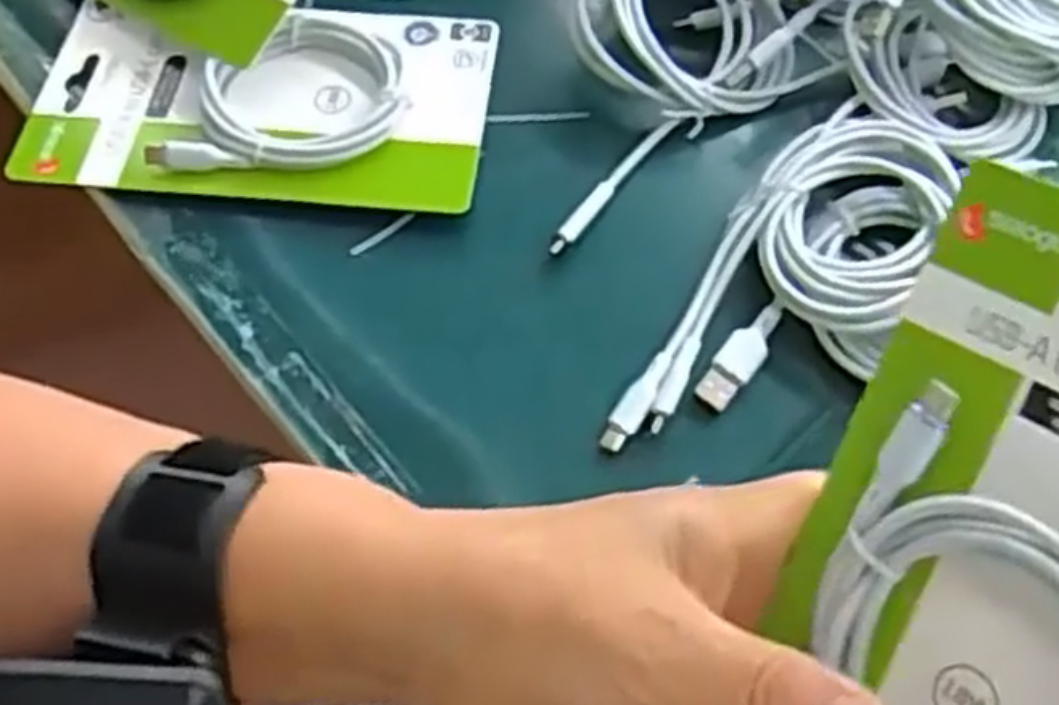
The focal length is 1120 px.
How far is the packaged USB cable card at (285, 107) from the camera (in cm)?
45.8
